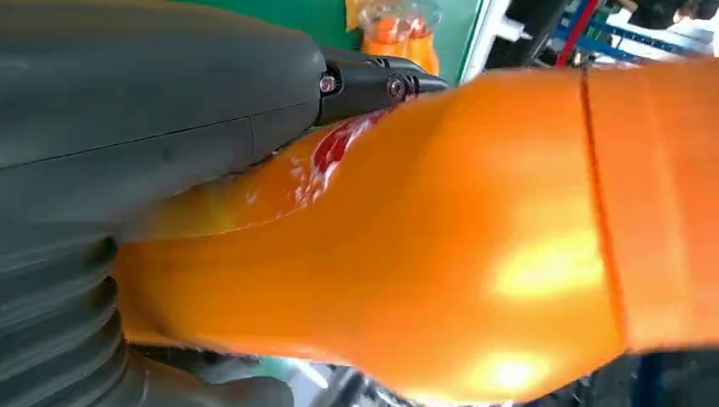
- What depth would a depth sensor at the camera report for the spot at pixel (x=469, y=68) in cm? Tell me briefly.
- 86.9 cm.
